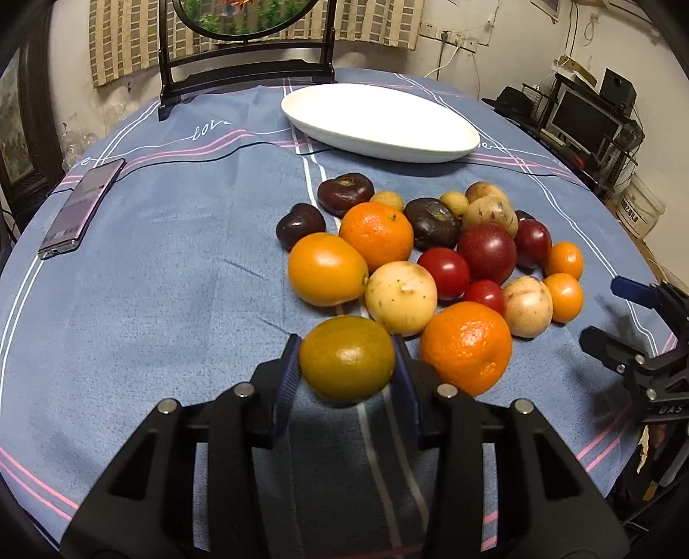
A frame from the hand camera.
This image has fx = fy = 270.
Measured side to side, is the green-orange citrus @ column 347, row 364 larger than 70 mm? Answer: No.
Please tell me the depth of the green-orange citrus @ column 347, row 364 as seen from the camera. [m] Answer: The camera is 0.092 m from the green-orange citrus @ column 347, row 364.
